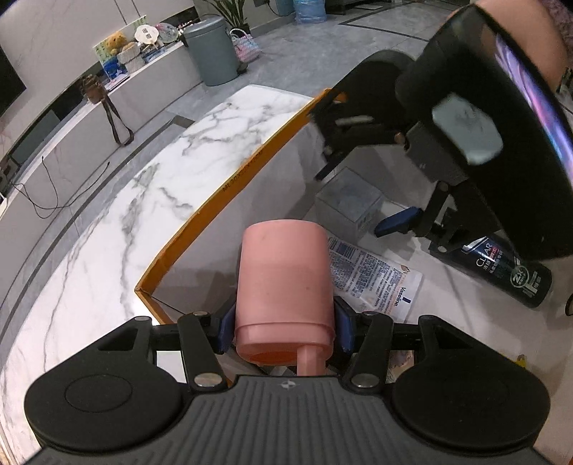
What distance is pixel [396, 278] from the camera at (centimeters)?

~22.6 centimeters

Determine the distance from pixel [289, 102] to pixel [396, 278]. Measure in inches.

~12.9 inches

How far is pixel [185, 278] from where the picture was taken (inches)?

~6.7 inches

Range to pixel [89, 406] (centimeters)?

~3.9 centimeters

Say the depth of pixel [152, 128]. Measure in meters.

~1.259 meters

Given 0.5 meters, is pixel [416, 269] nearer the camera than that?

Yes

